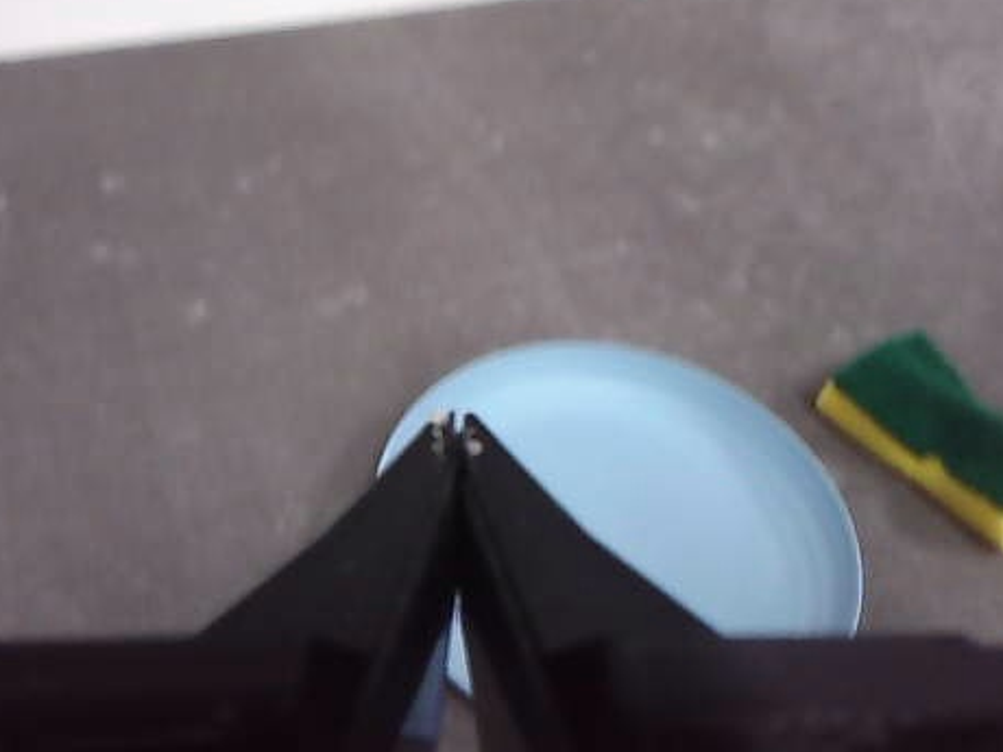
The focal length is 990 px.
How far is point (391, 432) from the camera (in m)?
0.479
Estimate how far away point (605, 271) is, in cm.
59.4
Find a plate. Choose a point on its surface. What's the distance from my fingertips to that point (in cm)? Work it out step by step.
Where the fingertips would meet: at (454, 447), depth: about 13.3 cm
Plate: at (663, 458), depth: about 46.8 cm
Ahead = object depth - fingertip depth = 46.8 - 13.3 = 33.5 cm
Right of the fingertips: about 9.9 cm
Down from the fingertips: about 7.3 cm
Total distance = sqrt(ahead^2 + right^2 + down^2) = sqrt(33.5^2 + 9.9^2 + 7.3^2) = 35.7 cm
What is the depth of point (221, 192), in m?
0.634
